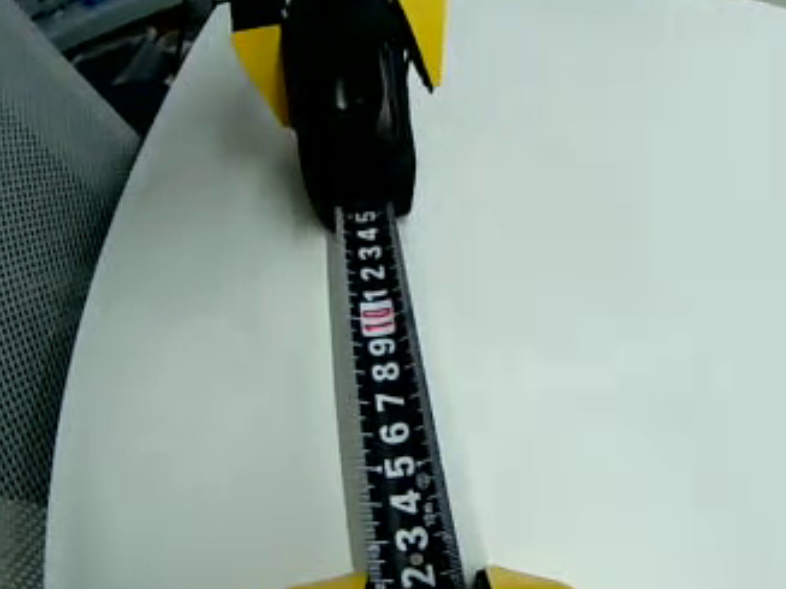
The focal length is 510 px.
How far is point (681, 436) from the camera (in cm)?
14.8
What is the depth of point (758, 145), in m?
0.247
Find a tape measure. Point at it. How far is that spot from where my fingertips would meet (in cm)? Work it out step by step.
Where the fingertips would meet: at (445, 567), depth ≈ 12.5 cm
Tape measure: at (419, 582), depth ≈ 11.7 cm
Forward = object depth - fingertip depth = 11.7 - 12.5 = -0.8 cm
Right of the fingertips ≈ -0.7 cm
Down from the fingertips ≈ 0.0 cm
Distance = sqrt(forward^2 + right^2 + down^2) = sqrt((-0.8)^2 + (-0.7)^2 + 0.0^2) = 1.1 cm
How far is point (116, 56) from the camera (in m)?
1.108
